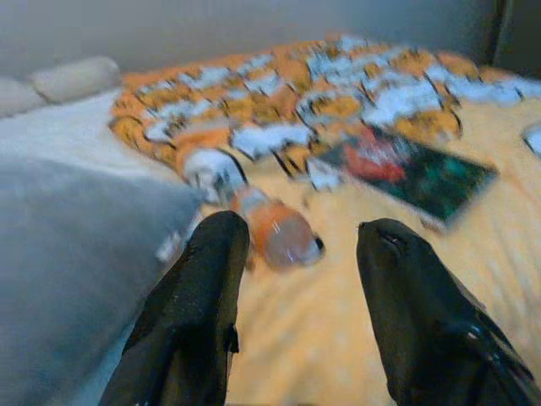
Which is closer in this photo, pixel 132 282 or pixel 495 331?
pixel 495 331

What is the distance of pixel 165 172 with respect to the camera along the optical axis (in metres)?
0.630

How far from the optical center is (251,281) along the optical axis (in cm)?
34.9

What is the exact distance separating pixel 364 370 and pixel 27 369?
0.827 feet

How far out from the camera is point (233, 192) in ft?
1.605

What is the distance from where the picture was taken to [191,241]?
0.083m

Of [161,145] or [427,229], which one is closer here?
[427,229]

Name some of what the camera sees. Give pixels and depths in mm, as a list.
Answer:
- bottle [275, 233]: 330 mm

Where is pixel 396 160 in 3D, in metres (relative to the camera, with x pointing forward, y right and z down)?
(0.491, 0.174, -0.063)

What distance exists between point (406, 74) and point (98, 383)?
33.31 inches

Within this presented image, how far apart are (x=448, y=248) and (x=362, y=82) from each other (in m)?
0.573

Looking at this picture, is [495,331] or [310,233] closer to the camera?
[495,331]

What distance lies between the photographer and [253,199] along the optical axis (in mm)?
382

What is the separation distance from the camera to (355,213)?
0.388 metres

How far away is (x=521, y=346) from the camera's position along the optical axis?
31.9cm

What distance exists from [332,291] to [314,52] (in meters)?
1.041

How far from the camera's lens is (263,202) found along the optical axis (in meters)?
0.366

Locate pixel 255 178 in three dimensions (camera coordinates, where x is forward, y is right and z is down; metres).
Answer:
(0.503, -0.028, -0.038)
